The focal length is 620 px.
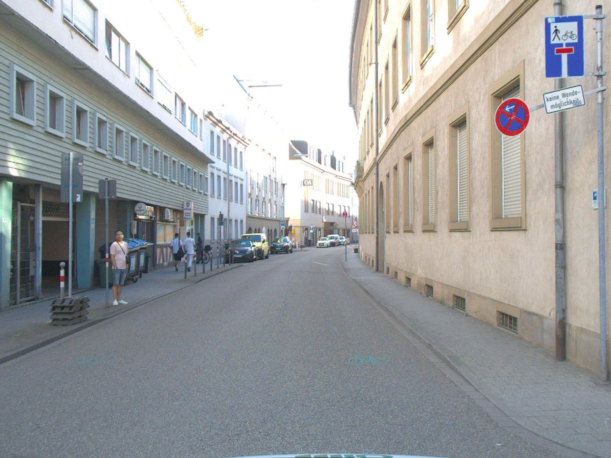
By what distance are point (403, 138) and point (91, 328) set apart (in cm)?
1189

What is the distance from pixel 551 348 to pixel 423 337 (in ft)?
6.73

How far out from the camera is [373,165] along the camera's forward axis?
30.5 m

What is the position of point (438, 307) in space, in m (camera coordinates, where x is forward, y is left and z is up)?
(13.30, -2.88, -1.61)

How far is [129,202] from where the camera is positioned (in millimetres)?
25078

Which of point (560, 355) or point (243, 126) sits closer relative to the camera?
point (560, 355)

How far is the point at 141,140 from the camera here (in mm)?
25656

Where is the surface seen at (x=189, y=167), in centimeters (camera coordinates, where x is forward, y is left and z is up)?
(3562, 668, 340)

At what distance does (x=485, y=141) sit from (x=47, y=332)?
8279mm

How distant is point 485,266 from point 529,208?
2.48 metres

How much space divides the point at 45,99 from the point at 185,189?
18.6m

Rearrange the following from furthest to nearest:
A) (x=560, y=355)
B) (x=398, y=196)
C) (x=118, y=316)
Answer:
(x=398, y=196)
(x=118, y=316)
(x=560, y=355)

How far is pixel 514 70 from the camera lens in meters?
9.59

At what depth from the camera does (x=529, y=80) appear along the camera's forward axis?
9046 mm

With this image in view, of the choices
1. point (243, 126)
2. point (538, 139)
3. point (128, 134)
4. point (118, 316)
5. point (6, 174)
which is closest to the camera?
point (538, 139)

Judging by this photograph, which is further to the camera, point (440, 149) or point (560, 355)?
point (440, 149)

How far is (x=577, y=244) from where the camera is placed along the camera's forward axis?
24.8ft

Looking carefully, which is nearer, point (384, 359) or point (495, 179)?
point (384, 359)

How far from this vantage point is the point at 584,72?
6.53 metres

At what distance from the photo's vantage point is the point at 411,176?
19257mm

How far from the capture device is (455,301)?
43.7 ft

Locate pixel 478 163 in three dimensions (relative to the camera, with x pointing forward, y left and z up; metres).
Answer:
(11.62, -3.27, 1.18)

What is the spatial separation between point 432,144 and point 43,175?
10.3 metres
